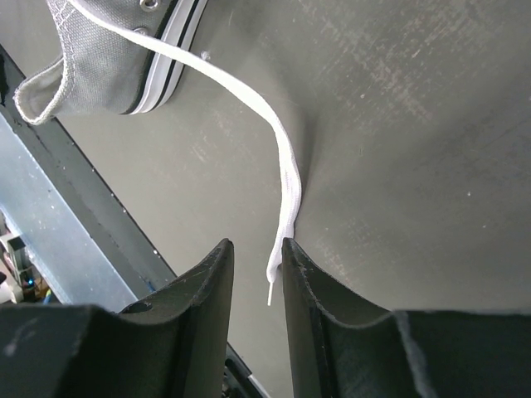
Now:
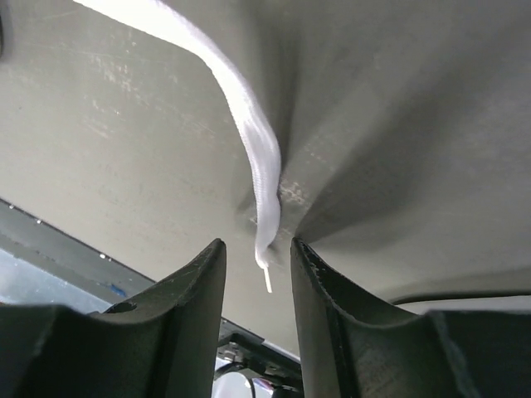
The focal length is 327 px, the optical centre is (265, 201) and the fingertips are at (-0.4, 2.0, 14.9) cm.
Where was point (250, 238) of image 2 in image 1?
[268, 257]
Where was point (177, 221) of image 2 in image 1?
[221, 233]
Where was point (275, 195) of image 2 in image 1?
[292, 224]
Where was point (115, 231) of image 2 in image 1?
[175, 231]
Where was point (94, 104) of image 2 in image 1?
[204, 138]
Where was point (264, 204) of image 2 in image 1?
[283, 228]
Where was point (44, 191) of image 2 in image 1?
[142, 188]
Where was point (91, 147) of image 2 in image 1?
[189, 164]
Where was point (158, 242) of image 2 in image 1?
[201, 248]
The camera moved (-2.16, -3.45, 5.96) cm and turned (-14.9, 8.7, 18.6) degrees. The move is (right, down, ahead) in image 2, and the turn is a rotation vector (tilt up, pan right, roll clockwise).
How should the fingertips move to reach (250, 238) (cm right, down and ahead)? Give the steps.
In image 1: (268, 257)
Lens distortion: small
With the camera's turn undone = (268, 257) rotated by (14.9, -8.7, -18.6) degrees = (223, 177)
Disparity in y = 177 - 238 = -61 px
Pixels from centre = 177 - 201 = -24 px
Depth = (focal length × move down - pixels from centre × move ahead) / disparity = (327 × (-3.45) - (-24) × 5.96) / (-61) = (-1128.15 - (-143.04)) / (-61) = -985.11 / (-61) = 16.1 cm
Right of the camera = (x - centre x) × depth / focal length = (250 - 265) × 16.1 / 327 = -0.7 cm
Down from the camera = (y - centre y) × depth / focal length = (238 - 201) × 16.1 / 327 = 1.8 cm
From the fingertips = (right, down, depth) - fingertips = (-0.7, 1.8, 16.1) - (-0.4, 2.0, 14.9) = (-0.3, -0.2, 1.2) cm
Is that point where the fingertips would close? maybe
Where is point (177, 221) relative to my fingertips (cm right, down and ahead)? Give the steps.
In image 1: (221, 233)
Lens distortion: small
With the camera's turn undone = (221, 233) rotated by (14.9, -8.7, -18.6) degrees = (169, 170)
Disparity in y = 170 - 221 = -51 px
Pixels from centre = 170 - 201 = -31 px
Depth = (focal length × move down - pixels from centre × move ahead) / disparity = (327 × (-3.45) - (-31) × 5.96) / (-51) = (-1128.15 - (-184.76)) / (-51) = -943.39 / (-51) = 18.5 cm
Right of the camera = (x - centre x) × depth / focal length = (177 - 265) × 18.5 / 327 = -5.0 cm
Down from the camera = (y - centre y) × depth / focal length = (221 - 201) × 18.5 / 327 = 1.1 cm
From the fingertips = (right, down, depth) - fingertips = (-5.0, 1.1, 18.5) - (-0.4, 2.0, 14.9) = (-4.6, -0.9, 3.6) cm
Is that point where the fingertips would close? no
